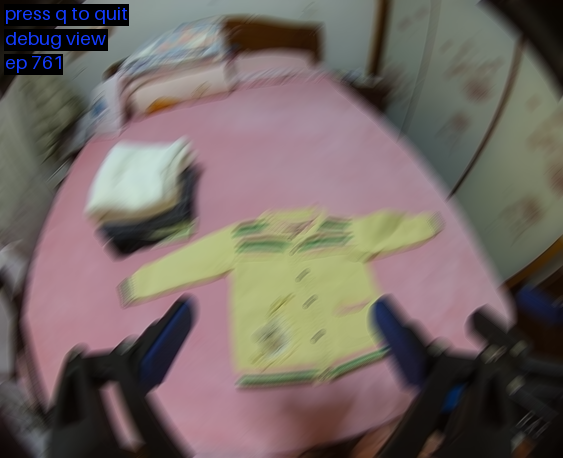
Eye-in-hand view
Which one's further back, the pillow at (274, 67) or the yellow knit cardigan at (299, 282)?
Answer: The pillow lies farther out.
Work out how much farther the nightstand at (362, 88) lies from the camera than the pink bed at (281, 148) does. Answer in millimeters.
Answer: Close to 579mm.
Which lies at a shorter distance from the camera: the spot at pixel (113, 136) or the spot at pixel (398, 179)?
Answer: The spot at pixel (398, 179) is nearer.
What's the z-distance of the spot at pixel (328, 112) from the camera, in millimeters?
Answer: It's about 863mm away.
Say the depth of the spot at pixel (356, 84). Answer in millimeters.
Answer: Depth: 1268mm.
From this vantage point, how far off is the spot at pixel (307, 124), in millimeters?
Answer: About 793mm from the camera.
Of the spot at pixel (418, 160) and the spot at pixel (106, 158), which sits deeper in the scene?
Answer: The spot at pixel (418, 160), I'd say.
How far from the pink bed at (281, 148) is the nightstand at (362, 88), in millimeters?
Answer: Close to 1184mm.
